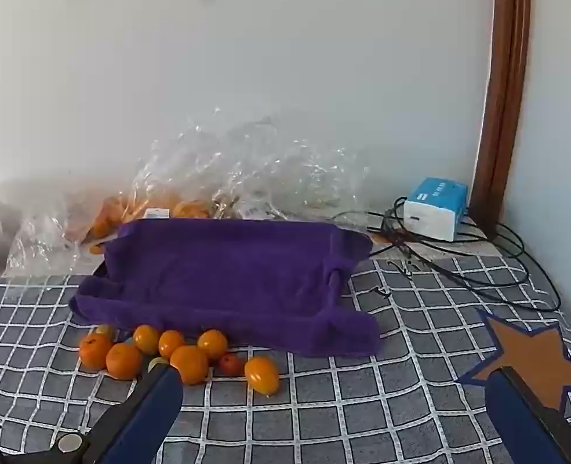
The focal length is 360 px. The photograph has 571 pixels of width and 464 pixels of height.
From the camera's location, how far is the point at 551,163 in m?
0.469

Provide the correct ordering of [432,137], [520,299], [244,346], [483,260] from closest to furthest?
[244,346] → [520,299] → [483,260] → [432,137]

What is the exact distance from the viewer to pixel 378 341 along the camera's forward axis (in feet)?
1.167

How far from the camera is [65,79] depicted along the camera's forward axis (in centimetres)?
57.0

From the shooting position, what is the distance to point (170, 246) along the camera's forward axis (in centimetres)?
54.6

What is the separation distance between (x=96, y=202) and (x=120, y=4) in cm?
37.3

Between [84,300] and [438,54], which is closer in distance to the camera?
[84,300]

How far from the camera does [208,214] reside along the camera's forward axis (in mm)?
609

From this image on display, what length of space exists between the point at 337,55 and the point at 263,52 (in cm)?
13.0

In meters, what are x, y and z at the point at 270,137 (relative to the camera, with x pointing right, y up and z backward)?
(-0.029, 0.166, -0.617)

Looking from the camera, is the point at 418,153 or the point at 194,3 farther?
the point at 418,153

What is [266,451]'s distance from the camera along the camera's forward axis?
26.3cm

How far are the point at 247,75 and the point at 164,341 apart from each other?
1.518 feet

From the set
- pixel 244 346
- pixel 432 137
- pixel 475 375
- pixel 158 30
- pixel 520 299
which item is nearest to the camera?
pixel 475 375

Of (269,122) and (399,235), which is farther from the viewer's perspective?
(269,122)

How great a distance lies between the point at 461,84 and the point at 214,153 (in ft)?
1.583

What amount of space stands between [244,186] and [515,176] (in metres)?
0.515

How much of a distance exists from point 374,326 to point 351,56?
0.470 metres

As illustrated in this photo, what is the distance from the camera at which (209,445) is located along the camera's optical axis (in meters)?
0.269

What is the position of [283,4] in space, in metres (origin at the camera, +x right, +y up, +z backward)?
(-0.017, 0.397, -0.533)

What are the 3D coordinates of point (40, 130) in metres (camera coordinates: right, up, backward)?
(-0.531, 0.225, -0.612)

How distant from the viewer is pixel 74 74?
0.568m

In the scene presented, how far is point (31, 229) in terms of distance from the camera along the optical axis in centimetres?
51.8
